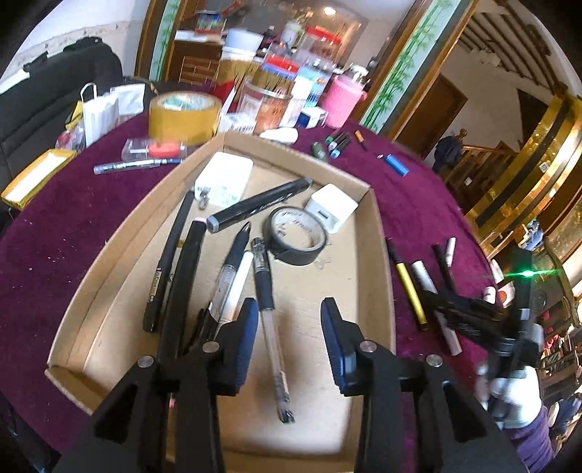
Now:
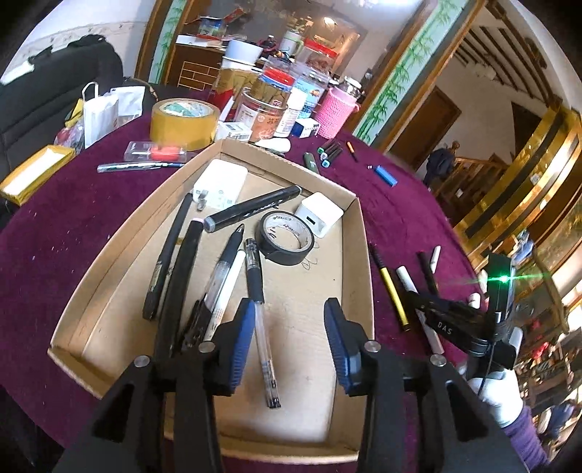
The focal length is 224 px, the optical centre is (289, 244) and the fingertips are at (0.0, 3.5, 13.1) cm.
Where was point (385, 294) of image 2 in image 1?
[401, 292]
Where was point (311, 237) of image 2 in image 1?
[323, 233]
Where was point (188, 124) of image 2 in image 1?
[188, 118]
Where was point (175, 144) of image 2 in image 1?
[175, 140]
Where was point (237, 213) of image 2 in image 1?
[242, 211]
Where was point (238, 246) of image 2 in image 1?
[244, 246]
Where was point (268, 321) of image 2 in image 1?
[279, 328]
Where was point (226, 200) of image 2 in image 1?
[230, 197]
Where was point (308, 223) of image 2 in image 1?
[319, 218]
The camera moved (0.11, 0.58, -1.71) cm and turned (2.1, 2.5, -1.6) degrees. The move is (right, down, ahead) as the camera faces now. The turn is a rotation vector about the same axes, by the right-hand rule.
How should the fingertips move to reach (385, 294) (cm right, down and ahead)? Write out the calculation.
In image 1: (401, 292)
Lens distortion: too large to triangulate
Depth: about 26.2 cm
Right of the camera: about 12.2 cm
Down from the camera: about 6.3 cm
From the fingertips = (right, down, depth) - fingertips = (12.2, 6.3, 26.2) - (0.0, 3.5, 13.1) = (12.2, 2.8, 13.1) cm
Would closing now pinch that exact spot? no
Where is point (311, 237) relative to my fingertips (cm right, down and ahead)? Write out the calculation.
In image 1: (323, 233)
Lens distortion: small
Without the rotation = (323, 233) rotated by (-2.1, -2.5, 1.6) degrees = (313, 242)
Shift in y = 242 - 237 = 5 px, too small to triangulate
Depth: about 22.8 cm
Right of the camera = (x - centre x) * depth / focal length = (311 - 289) * 22.8 / 224 = 2.2 cm
Down from the camera = (y - centre y) * depth / focal length = (237 - 244) * 22.8 / 224 = -0.7 cm
From the fingertips = (right, down, depth) - fingertips = (2.2, -0.7, 22.8) - (0.0, 3.5, 13.1) = (2.2, -4.2, 9.7) cm
Would closing now pinch that exact spot? no
